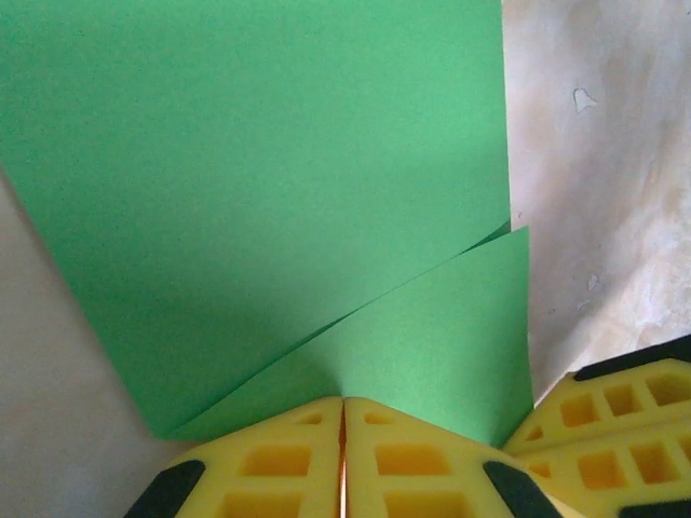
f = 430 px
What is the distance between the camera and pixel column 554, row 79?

roughly 11.9 centimetres

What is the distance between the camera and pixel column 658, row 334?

roughly 24.2 centimetres

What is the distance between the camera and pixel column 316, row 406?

roughly 8.4 centimetres

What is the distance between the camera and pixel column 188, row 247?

roughly 6.6 centimetres

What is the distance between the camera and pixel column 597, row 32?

roughly 12.8 centimetres

